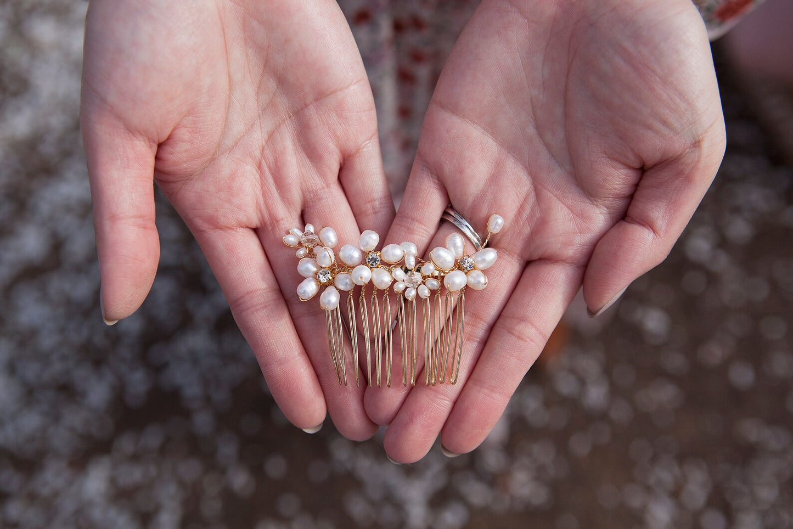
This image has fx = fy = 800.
Q: what depth is the freshwater pearl hair comb at
Tell me briefly.
A: I'd say 0.256 metres.
Q: How far is the pearl flower cluster near [384, 265] from the freshwater pearl hair comb near [408, 292]? Tell me briefly.
A: I'd say 0.012 metres.
